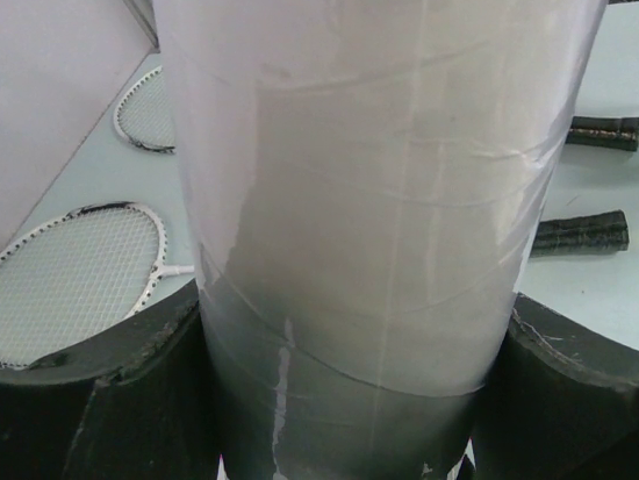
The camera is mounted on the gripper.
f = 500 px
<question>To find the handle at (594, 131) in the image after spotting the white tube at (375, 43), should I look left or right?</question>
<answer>right</answer>
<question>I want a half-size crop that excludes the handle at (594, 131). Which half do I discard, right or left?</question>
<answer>right</answer>
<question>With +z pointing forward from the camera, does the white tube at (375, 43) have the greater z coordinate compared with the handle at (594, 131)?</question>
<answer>no</answer>
